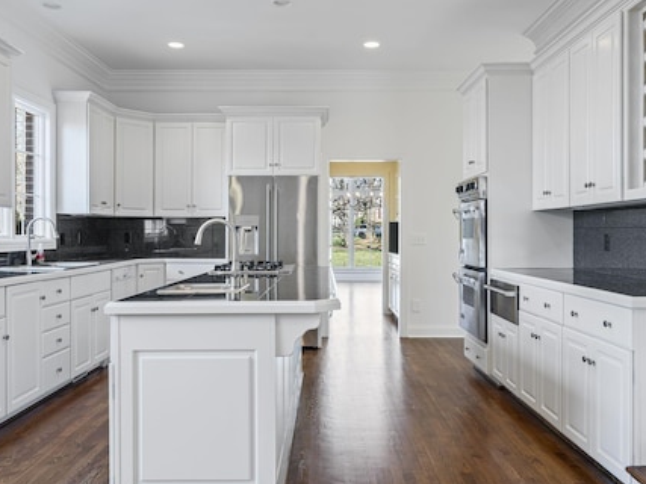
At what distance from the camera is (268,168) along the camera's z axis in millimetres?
6217

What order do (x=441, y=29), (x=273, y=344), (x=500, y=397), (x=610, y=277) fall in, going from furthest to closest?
(x=441, y=29) → (x=500, y=397) → (x=610, y=277) → (x=273, y=344)

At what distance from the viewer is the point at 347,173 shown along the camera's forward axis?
9.78 meters

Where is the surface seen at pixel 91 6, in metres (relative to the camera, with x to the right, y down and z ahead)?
(-1.85, -1.88, 4.86)

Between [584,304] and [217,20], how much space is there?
3.80 metres

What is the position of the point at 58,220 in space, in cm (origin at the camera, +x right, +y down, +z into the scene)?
(-247, -20, 562)

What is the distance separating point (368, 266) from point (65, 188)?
887 centimetres

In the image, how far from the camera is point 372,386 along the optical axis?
4.63m

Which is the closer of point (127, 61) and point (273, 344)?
point (273, 344)

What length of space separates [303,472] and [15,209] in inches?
140

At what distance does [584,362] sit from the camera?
9.76 feet

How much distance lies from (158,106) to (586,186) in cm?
487

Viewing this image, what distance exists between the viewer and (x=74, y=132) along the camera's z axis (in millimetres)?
5611

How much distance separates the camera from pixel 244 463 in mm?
2257

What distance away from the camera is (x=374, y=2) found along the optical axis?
4.81 m

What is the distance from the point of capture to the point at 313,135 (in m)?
6.23

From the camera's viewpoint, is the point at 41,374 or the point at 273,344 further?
the point at 41,374

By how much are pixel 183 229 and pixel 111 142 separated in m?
1.25

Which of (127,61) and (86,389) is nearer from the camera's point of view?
(86,389)

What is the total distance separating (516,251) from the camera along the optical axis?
15.1 feet

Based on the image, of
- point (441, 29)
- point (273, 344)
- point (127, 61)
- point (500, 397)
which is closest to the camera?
point (273, 344)

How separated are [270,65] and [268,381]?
4969 mm

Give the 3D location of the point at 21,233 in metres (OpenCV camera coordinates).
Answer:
(-2.54, -0.07, 5.08)
